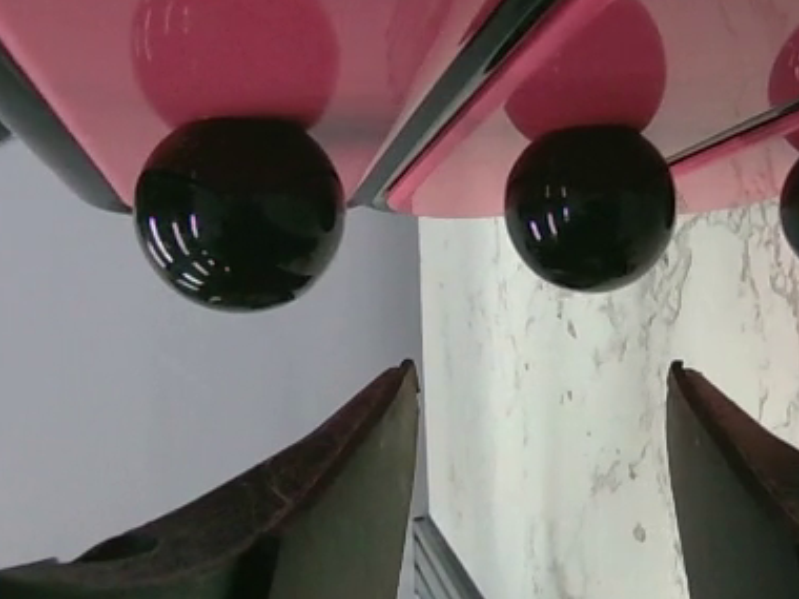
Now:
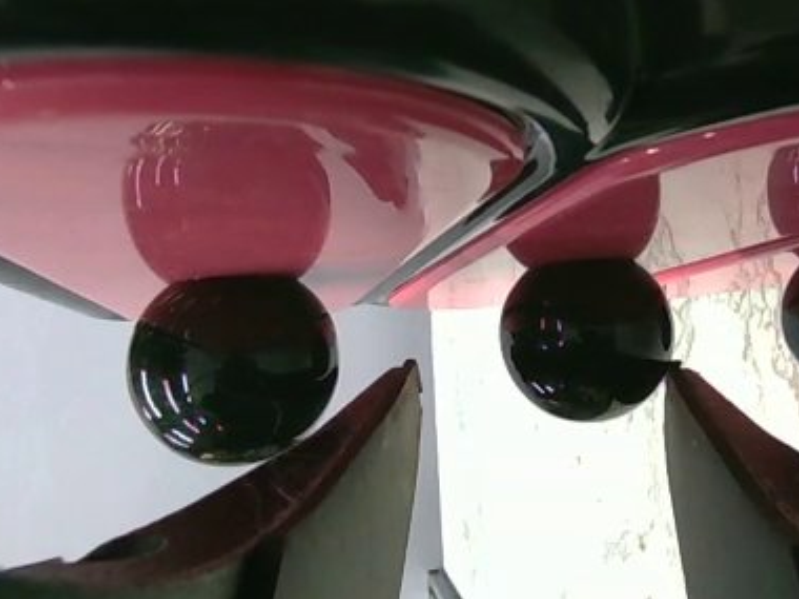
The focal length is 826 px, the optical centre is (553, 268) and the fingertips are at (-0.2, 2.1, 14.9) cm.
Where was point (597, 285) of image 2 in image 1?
[604, 152]
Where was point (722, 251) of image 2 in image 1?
[724, 135]
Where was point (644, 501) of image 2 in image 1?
[635, 430]
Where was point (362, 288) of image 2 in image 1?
[367, 156]
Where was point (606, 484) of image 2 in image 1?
[597, 417]
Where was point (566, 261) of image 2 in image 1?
[572, 127]
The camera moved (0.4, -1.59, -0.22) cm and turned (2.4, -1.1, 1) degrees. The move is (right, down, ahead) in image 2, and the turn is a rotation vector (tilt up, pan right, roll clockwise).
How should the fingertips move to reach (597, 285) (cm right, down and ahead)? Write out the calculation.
In image 1: (604, 152)
Lens distortion: small
Corrected for the turn = (604, 152) rotated by (-2.4, 1.1, -1) degrees = (618, 186)
Disparity in y = 186 - 285 = -99 px
Pixels from centre = 186 - 268 = -82 px
Depth = (focal length * move down - pixels from centre * move ahead) / disparity = (826 * (-1.59) - (-82) * (-0.22)) / (-99) = (-1313.34 - 18.04) / (-99) = -1331.38 / (-99) = 13.4 cm
Right of the camera = (x - centre x) * depth / focal length = (597 - 553) * 13.4 / 826 = 0.7 cm
Down from the camera = (y - centre y) * depth / focal length = (285 - 268) * 13.4 / 826 = 0.3 cm
From the fingertips = (right, down, depth) - fingertips = (0.7, 0.3, 13.4) - (-0.2, 2.1, 14.9) = (0.9, -1.8, -1.5) cm
Between the fingers? no
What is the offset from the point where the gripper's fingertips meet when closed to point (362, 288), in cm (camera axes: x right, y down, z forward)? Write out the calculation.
In image 1: (367, 156)
Lens distortion: small
Corrected for the turn = (367, 156) rotated by (-2.4, 1.1, -1) degrees = (383, 195)
Disparity in y = 195 - 288 = -93 px
Pixels from centre = 195 - 268 = -73 px
Depth = (focal length * move down - pixels from centre * move ahead) / disparity = (826 * (-1.59) - (-73) * (-0.22)) / (-93) = (-1313.34 - 16.06) / (-93) = -1329.4 / (-93) = 14.3 cm
Right of the camera = (x - centre x) * depth / focal length = (362 - 553) * 14.3 / 826 = -3.3 cm
Down from the camera = (y - centre y) * depth / focal length = (288 - 268) * 14.3 / 826 = 0.3 cm
From the fingertips = (right, down, depth) - fingertips = (-3.3, 0.3, 14.3) - (-0.2, 2.1, 14.9) = (-3.1, -1.8, -0.6) cm
Between the fingers? maybe
